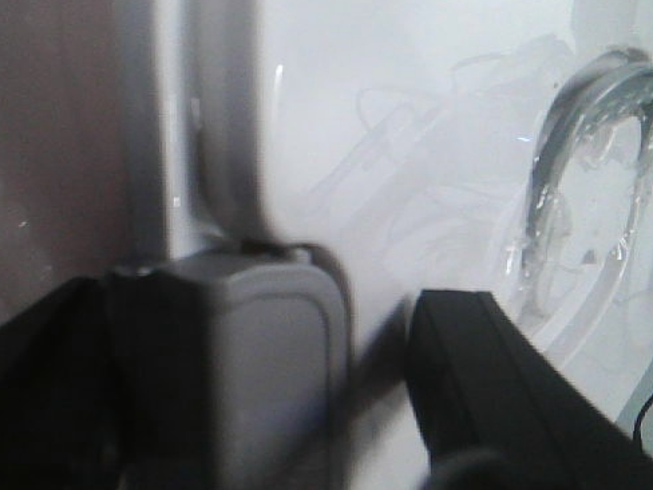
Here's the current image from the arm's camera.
Camera-wise, the spot at column 424, row 487 or the grey latch located at column 248, row 364, which is closer?
(a) the spot at column 424, row 487
(b) the grey latch located at column 248, row 364
(b) the grey latch located at column 248, row 364
distance from camera to the spot at column 213, row 335?
(a) 22 mm
(b) 79 mm
(c) 42 mm
(d) 12 mm
(b) 79 mm
how far away is the spot at column 39, row 422 from the camera in this shot
(a) 128 mm
(b) 75 mm
(c) 375 mm
(d) 219 mm
(b) 75 mm
Please report the distance between the lens and the spot at column 133, row 292.
(a) 43 mm
(b) 86 mm
(c) 22 mm
(b) 86 mm
I want to know how far the spot at column 249, row 141 is from the camera.
(a) 168 mm
(b) 118 mm
(c) 83 mm
(c) 83 mm
How far into the scene is the spot at column 84, row 35, counting from the camera?
(a) 128 mm
(b) 56 mm
(c) 84 mm
(d) 37 mm
(c) 84 mm
